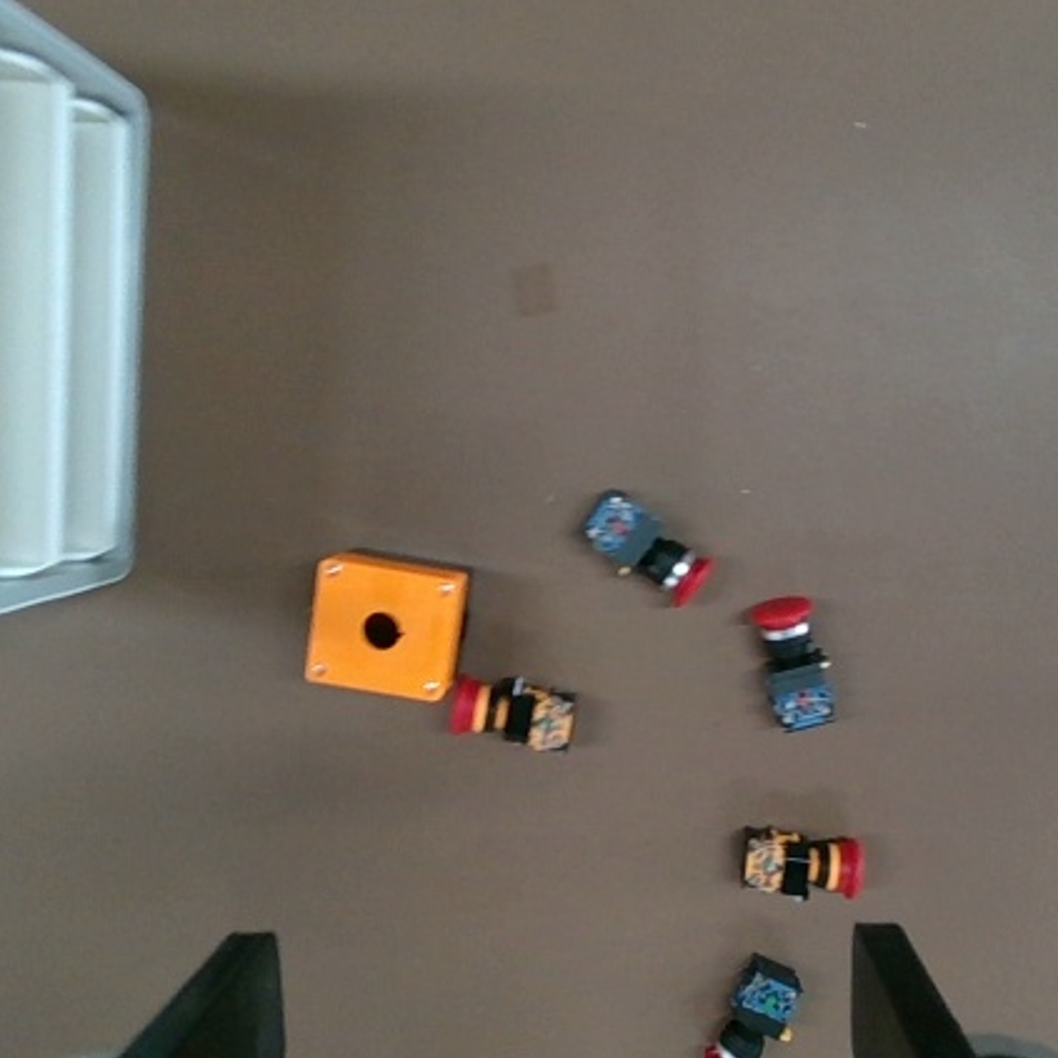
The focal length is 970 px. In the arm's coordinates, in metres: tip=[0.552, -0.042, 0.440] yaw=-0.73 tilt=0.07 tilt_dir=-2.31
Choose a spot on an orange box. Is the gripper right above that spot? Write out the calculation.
Orange box: pixel (388, 616)
Spot straight below the gripper: (617, 570)
Offset right in the image ≈ -0.130 m
Offset up in the image ≈ -0.017 m
Image right, in the arm's axes = (cos(yaw), sin(yaw)) = (cos(-0.73), sin(-0.73)) = (0.745, -0.667)
Image up, in the arm's axes = (-sin(yaw), cos(yaw)) = (0.667, 0.745)
Move = offset right × image right + offset up × image up = -0.130 × (0.745, -0.667) + (-0.017) × (0.667, 0.745) = (-0.108, 0.074) m
Target = tip + move = (0.552, -0.042) + (-0.108, 0.074) = (0.444, 0.032) m
Distance to move = √((-0.108)² + 0.074²) = 0.131 m
Lined up (within 0.02 m)? 0.131 ≥ 0.02, so no
